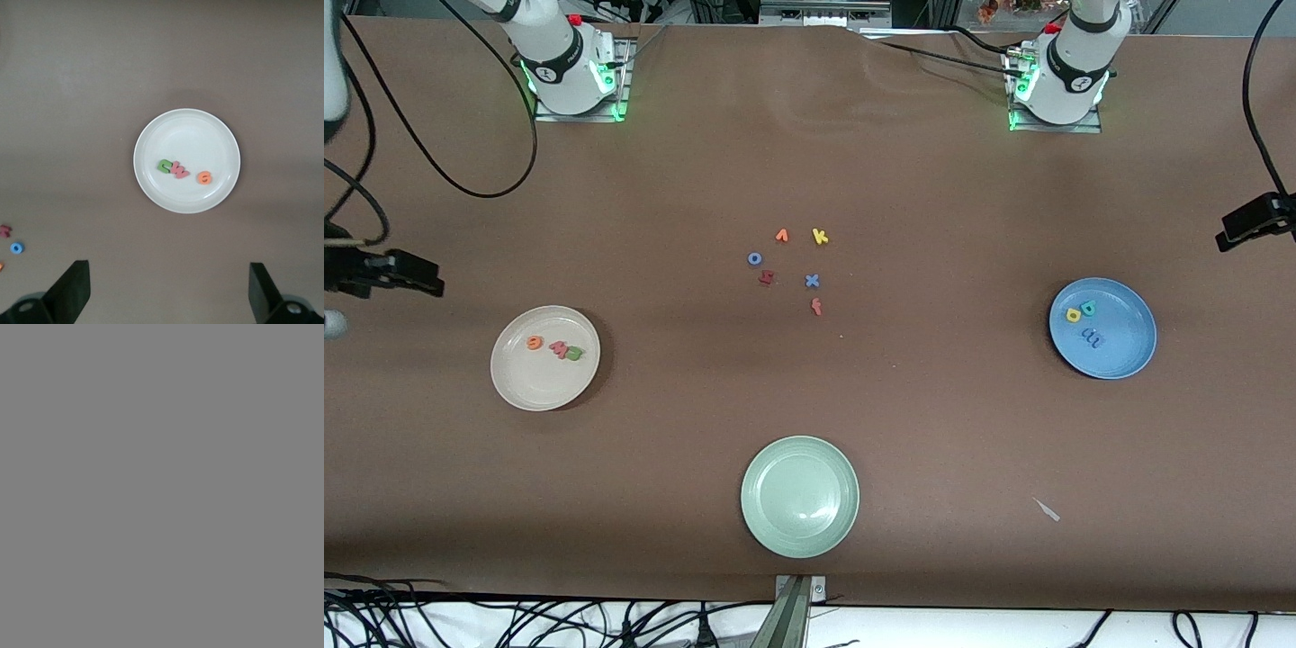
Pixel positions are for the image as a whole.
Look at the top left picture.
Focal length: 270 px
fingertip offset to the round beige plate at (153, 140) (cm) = 5.5 to the left, 7.3 up and 36.5 forward
